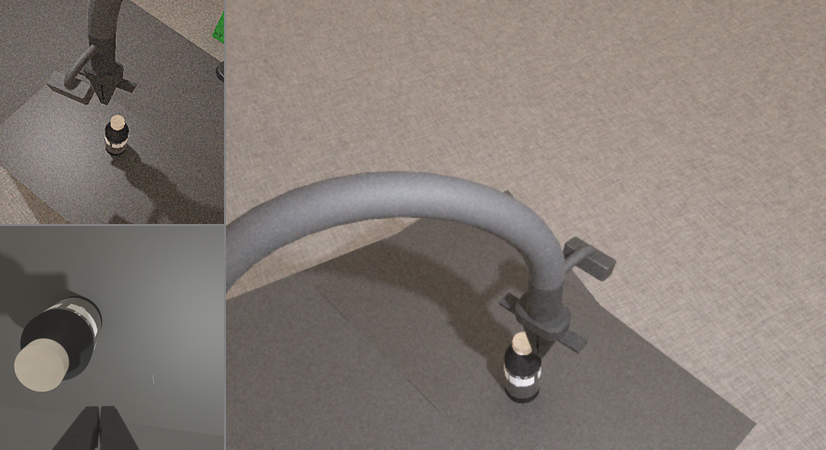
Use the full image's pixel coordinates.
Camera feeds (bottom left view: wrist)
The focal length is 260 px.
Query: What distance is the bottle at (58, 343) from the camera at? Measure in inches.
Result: About 6.4 in.
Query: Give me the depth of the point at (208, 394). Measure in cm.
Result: About 29.3 cm.
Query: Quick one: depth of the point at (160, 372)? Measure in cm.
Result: About 28.8 cm.
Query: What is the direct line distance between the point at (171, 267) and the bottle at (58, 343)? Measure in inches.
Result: About 5.9 in.
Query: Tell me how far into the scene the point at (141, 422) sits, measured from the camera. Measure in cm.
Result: About 30.8 cm.
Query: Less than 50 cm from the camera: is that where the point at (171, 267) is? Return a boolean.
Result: True
